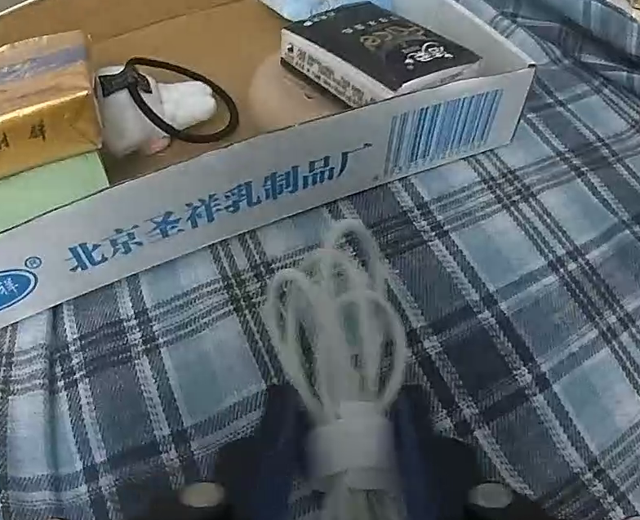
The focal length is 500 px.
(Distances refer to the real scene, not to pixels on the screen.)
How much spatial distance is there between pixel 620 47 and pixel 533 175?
0.114m

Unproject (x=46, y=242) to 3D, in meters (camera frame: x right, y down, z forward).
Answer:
(-0.078, -0.005, 0.128)

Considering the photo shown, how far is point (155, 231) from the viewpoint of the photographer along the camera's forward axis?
0.482 feet

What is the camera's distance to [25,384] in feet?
0.445

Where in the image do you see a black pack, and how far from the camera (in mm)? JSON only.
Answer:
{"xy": [379, 51], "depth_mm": 165}

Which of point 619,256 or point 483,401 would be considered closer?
point 483,401

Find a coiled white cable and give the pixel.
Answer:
[350,414]

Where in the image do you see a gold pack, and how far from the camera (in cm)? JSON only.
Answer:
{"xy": [24, 112], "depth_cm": 12.9}

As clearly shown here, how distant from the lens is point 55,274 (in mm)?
140

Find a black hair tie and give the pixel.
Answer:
(183, 100)

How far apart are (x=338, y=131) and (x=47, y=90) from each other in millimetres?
95

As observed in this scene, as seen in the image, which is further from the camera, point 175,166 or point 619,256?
point 619,256

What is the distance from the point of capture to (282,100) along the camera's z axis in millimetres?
187

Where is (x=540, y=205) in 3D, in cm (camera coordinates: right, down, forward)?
(8.5, -2.1, 18.0)

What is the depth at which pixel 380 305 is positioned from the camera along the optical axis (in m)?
0.140

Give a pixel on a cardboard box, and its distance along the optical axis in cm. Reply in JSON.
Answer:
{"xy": [215, 202], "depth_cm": 15.0}

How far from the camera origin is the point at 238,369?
142mm

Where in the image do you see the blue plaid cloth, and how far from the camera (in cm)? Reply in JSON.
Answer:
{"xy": [550, 308], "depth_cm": 15.3}

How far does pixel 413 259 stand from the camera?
0.541 ft

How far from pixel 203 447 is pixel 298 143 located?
0.299ft

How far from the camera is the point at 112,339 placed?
0.147m

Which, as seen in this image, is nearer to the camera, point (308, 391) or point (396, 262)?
point (308, 391)
